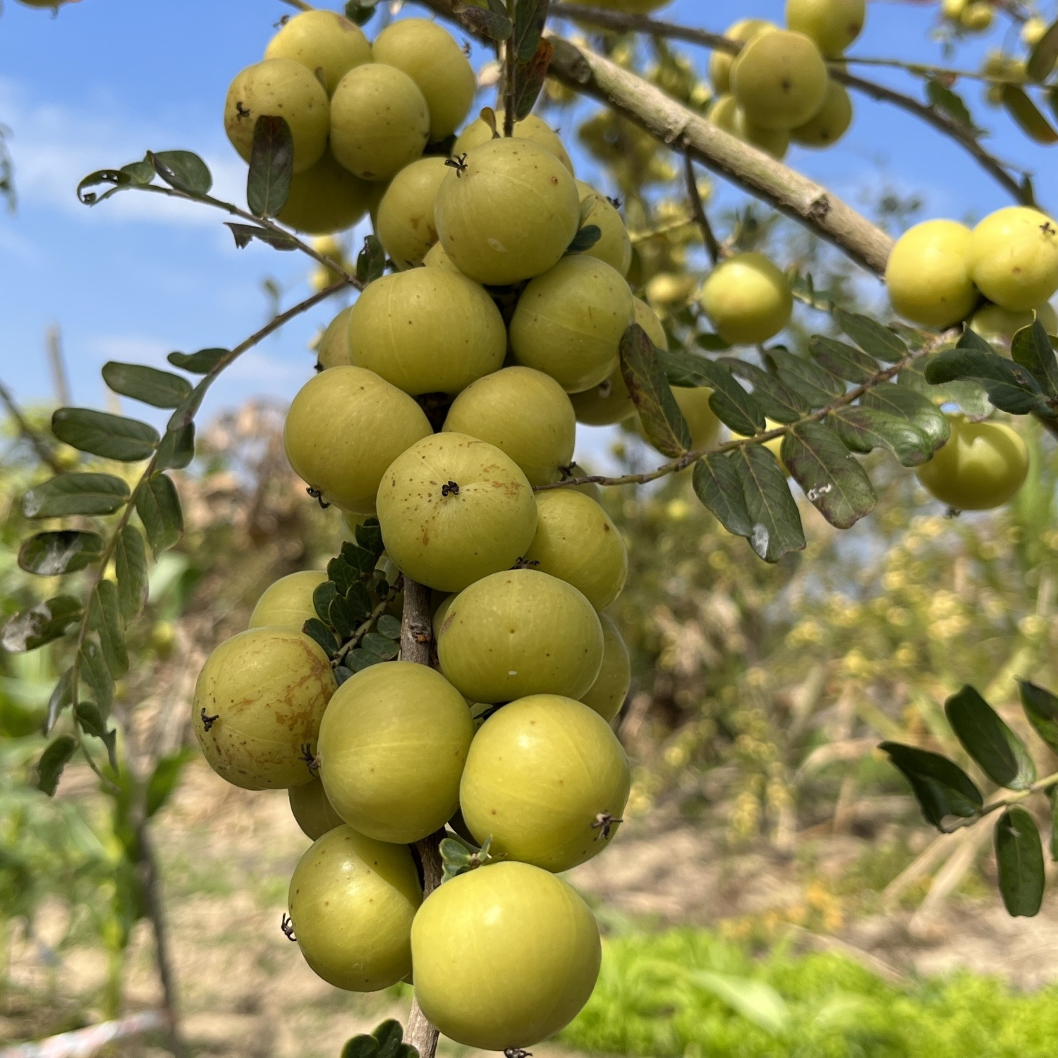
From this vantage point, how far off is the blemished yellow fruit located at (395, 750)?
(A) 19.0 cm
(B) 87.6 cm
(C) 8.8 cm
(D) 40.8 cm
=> (A)
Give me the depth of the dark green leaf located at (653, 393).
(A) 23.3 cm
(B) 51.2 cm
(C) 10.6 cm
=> (A)
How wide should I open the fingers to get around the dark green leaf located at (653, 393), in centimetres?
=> 0.7 cm
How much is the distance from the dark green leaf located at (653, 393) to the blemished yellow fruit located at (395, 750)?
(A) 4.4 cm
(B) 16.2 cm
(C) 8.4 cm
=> (C)
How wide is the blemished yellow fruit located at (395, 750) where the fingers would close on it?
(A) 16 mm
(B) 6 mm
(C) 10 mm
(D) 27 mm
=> (D)
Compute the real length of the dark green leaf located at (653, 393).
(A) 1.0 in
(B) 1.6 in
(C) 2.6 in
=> (A)
